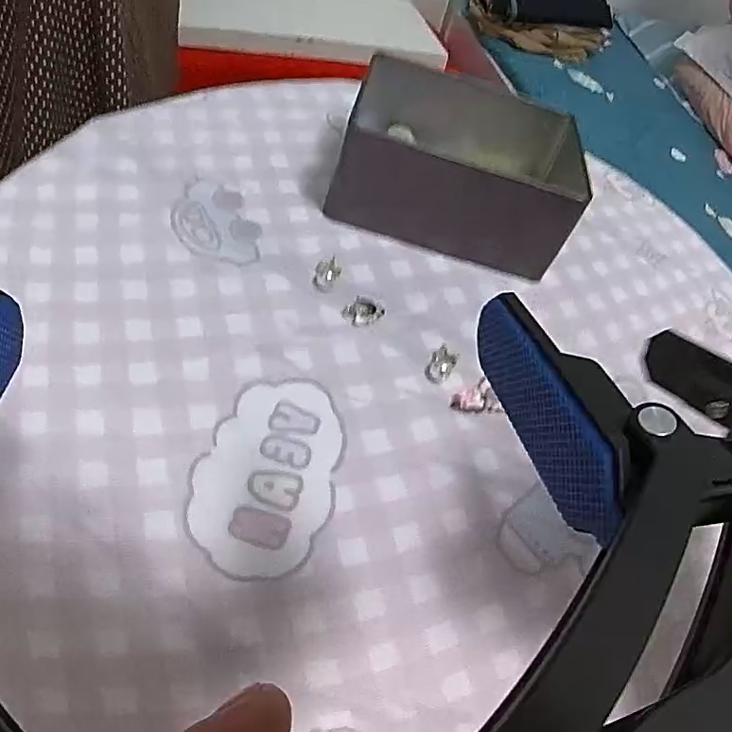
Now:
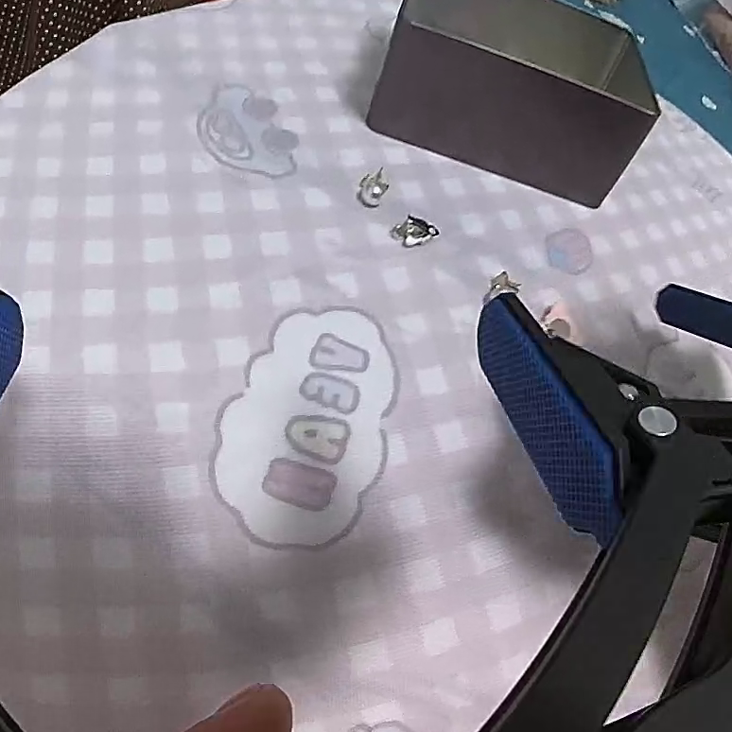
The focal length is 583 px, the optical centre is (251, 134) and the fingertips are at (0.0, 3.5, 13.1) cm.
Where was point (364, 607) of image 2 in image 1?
[317, 631]
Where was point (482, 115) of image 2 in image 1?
[428, 206]
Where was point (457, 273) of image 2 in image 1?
[401, 348]
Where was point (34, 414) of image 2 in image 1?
[34, 468]
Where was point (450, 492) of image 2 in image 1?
[391, 534]
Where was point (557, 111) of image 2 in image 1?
[496, 201]
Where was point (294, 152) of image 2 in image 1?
[258, 242]
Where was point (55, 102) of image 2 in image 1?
[44, 195]
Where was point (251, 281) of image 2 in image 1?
[218, 356]
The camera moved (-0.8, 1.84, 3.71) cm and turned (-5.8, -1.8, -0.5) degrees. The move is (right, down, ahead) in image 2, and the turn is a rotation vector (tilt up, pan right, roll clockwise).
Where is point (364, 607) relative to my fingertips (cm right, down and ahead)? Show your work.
In image 1: (317, 631)
Lens distortion: too large to triangulate
Depth by eye ≈ 13.5 cm
Right of the camera ≈ 3.6 cm
Down from the camera ≈ 14.9 cm
From the fingertips = (right, down, depth) - fingertips = (3.6, 14.9, 13.5) - (0.0, 3.5, 13.1) = (3.6, 11.4, 0.4) cm
If I closed now, would that point be between the fingertips? no
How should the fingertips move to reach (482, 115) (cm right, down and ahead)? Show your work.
In image 1: (428, 206)
Lens distortion: too large to triangulate
Depth by eye ≈ 27.3 cm
Right of the camera ≈ 11.5 cm
Down from the camera ≈ -0.9 cm
From the fingertips = (right, down, depth) - fingertips = (11.5, -0.9, 27.3) - (0.0, 3.5, 13.1) = (11.5, -4.4, 14.2) cm
If I closed now, would that point be between the fingertips? no
